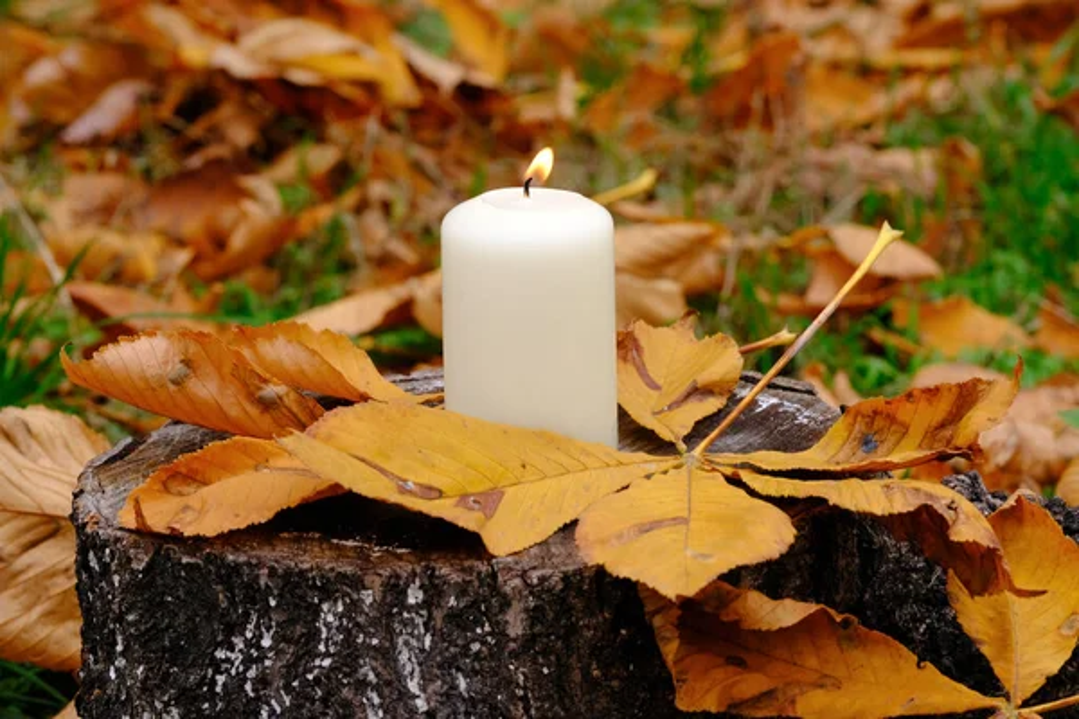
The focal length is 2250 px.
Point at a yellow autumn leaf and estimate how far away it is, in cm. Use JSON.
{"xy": [466, 468], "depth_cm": 76.2}
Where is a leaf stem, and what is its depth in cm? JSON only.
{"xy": [804, 337], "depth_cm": 84.4}
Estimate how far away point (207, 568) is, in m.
0.772
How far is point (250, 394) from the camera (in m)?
0.817
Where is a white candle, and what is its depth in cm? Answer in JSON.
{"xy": [531, 311], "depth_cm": 79.5}
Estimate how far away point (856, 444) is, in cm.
81.6
